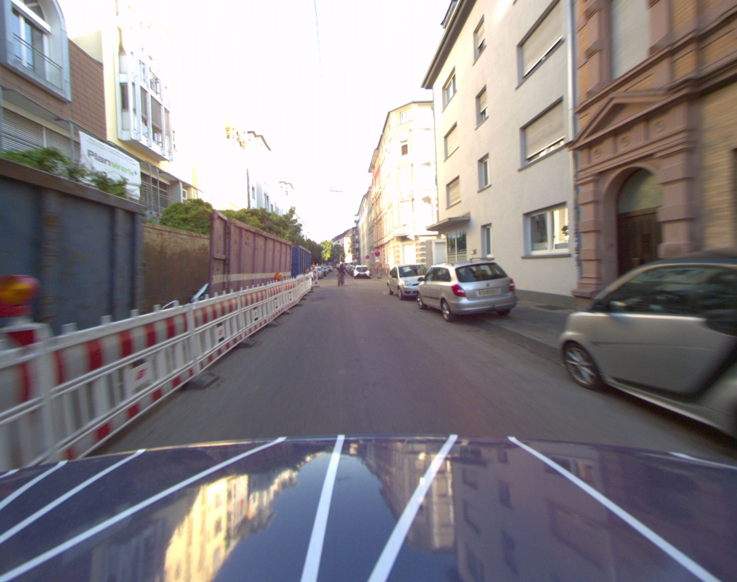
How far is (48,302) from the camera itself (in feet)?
8.52

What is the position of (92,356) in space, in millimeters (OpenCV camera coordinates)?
(-2393, 565, 2717)

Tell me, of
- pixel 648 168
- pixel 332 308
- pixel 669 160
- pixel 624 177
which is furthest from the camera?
pixel 332 308

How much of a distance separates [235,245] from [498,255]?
990cm

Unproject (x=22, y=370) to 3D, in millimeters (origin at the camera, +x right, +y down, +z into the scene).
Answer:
(-2311, 527, 2064)

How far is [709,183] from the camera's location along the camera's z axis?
5738 millimetres

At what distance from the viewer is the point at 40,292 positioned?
8.14 feet

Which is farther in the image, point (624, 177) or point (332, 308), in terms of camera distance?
point (332, 308)

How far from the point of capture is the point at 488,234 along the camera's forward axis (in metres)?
14.5

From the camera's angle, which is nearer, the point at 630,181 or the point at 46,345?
the point at 46,345

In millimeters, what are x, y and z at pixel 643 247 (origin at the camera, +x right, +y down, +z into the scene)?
(5597, -916, 7301)

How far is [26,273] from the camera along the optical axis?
7.64 ft

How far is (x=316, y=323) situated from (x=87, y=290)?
6.79m

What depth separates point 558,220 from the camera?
38.2 feet

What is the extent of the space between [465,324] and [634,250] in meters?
3.87

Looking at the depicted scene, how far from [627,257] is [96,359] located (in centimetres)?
951

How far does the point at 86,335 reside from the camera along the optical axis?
122 inches

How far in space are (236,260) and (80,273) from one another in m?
4.50

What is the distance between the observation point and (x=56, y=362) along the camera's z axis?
2.18m

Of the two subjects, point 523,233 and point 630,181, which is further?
point 523,233

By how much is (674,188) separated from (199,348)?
27.0 feet

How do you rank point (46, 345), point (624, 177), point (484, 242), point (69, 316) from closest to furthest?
point (46, 345) < point (69, 316) < point (624, 177) < point (484, 242)

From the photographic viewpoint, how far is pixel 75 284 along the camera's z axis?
288cm
